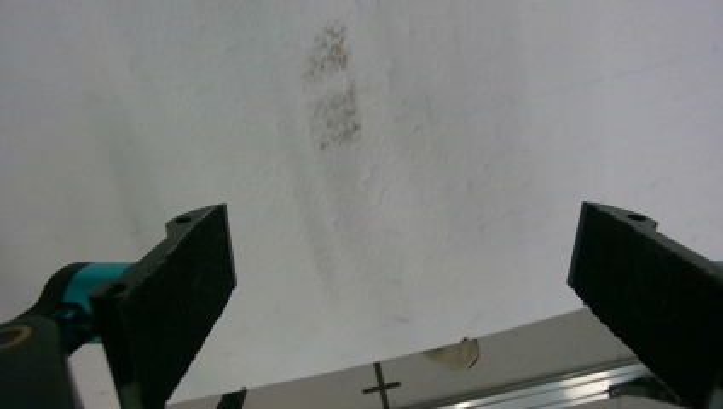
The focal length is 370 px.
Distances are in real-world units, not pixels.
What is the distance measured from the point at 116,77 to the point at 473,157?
17.2 cm

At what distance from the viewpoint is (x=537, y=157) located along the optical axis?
0.625ft

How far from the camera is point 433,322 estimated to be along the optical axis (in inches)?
8.30

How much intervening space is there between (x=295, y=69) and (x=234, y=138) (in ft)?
0.145

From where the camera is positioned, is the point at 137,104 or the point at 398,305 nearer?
the point at 137,104

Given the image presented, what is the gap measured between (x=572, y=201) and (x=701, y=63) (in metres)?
0.090

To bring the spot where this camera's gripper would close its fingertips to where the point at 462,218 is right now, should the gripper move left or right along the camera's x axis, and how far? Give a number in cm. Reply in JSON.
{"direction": "right", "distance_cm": 4.5}

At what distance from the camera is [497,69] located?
17.8cm

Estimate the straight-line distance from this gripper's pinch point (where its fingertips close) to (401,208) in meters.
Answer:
0.081

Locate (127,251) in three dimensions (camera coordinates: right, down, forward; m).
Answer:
(-0.122, 0.025, 0.193)

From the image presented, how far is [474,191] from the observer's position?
19.3 cm

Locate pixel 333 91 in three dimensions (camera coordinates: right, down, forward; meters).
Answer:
(-0.013, -0.053, 0.175)

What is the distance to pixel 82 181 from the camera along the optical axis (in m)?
0.181

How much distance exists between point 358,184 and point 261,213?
0.172 ft

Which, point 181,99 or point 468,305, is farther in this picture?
point 468,305

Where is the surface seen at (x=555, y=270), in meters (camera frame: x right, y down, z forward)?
(0.109, 0.037, 0.208)

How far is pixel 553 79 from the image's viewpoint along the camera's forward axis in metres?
0.181

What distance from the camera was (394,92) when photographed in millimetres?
177

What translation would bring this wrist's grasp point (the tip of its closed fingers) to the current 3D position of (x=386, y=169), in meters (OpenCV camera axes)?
(0.004, -0.024, 0.074)

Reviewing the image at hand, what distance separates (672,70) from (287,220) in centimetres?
20.9

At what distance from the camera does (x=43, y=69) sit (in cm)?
16.4

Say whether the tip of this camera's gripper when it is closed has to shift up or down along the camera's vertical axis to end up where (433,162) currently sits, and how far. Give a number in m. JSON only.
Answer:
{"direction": "up", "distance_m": 0.027}

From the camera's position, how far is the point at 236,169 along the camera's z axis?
0.184 metres
